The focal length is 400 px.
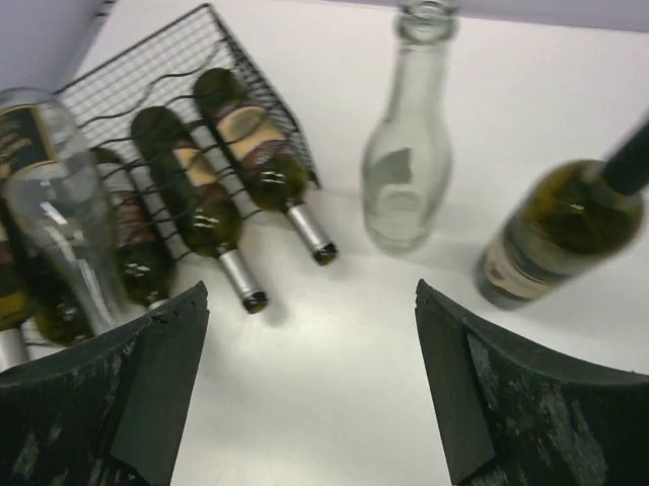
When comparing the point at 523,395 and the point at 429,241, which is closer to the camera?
the point at 523,395

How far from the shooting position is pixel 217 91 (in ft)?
1.61

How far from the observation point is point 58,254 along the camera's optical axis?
1.122 ft

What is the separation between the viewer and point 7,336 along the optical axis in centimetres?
32.8

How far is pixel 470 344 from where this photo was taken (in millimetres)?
96

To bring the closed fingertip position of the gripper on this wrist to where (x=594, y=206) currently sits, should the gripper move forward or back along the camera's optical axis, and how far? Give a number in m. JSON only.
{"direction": "forward", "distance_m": 0.094}

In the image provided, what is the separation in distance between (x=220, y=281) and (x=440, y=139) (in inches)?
12.31

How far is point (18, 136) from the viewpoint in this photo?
35.8 centimetres

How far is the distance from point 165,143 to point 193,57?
0.23 m

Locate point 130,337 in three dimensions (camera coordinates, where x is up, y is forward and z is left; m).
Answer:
(-0.023, 0.098, 0.049)

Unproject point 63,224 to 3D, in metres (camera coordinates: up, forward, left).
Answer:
(0.018, 0.345, 0.231)

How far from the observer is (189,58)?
614 millimetres

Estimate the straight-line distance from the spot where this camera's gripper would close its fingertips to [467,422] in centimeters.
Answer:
7.0

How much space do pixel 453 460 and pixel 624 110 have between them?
1.867 ft

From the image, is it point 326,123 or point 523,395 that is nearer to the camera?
point 523,395

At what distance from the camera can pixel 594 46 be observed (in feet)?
1.77

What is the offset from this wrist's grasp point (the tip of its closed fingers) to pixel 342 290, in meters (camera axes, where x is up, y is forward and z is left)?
(-0.033, 0.317, -0.024)

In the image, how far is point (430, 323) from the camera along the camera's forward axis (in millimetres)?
131

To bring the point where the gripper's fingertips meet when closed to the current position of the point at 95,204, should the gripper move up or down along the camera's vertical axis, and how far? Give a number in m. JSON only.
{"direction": "up", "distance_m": 0.057}

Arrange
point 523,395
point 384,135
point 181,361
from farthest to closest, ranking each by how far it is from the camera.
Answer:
point 384,135 → point 181,361 → point 523,395

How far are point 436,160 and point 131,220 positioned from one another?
333 mm

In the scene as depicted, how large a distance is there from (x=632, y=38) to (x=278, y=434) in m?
0.68

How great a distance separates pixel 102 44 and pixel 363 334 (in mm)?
637

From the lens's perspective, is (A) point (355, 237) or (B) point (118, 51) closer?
(A) point (355, 237)

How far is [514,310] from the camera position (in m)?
0.43

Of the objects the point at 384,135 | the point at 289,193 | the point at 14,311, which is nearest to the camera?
the point at 384,135

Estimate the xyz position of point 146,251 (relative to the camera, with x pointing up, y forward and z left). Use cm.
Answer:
(-0.7, 43.0, 19.6)
